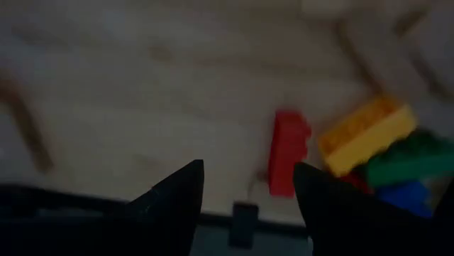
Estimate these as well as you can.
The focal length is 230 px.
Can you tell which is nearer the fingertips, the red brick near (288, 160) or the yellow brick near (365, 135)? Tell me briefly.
The red brick sits closer.
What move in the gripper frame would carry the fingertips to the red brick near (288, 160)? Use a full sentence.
Shift 3.4 cm to the right, 2.7 cm down and 5.8 cm forward.
